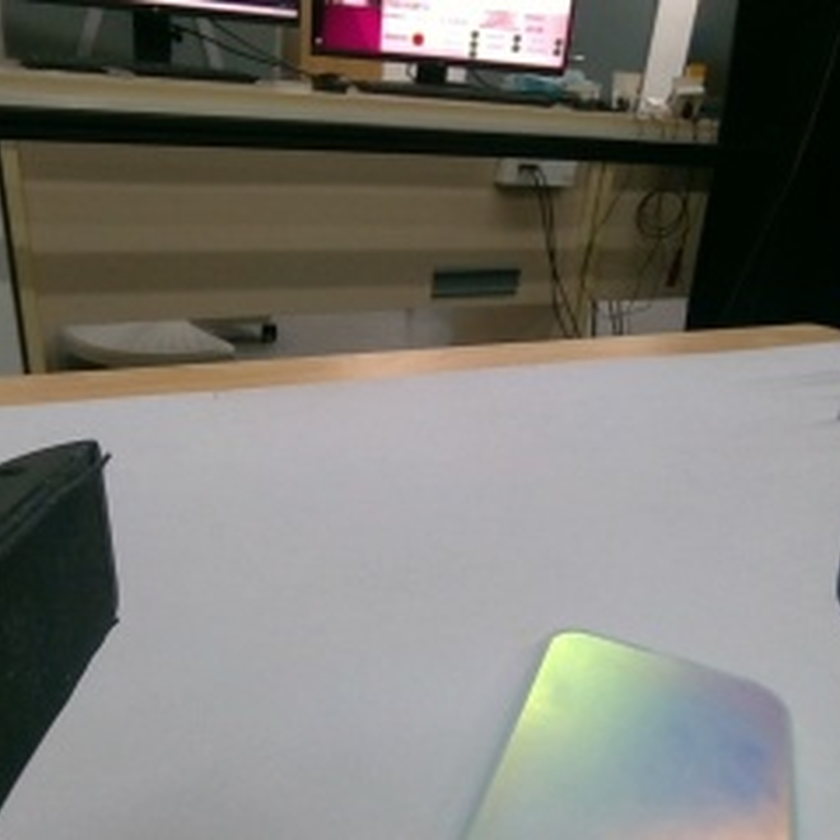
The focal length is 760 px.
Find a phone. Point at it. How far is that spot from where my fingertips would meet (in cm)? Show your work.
Where the fingertips would meet: pixel (461, 470), depth ~ 11.4 cm
Phone: pixel (638, 740), depth ~ 22.1 cm
Forward = object depth - fingertip depth = 22.1 - 11.4 = 10.7 cm
Right of the fingertips ~ 6.1 cm
Down from the fingertips ~ 8.6 cm
Total distance = sqrt(forward**2 + right**2 + down**2) = sqrt(10.7**2 + 6.1**2 + 8.6**2) = 15.0 cm
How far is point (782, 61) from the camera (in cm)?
132.5
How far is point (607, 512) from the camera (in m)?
0.339
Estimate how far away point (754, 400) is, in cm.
47.9
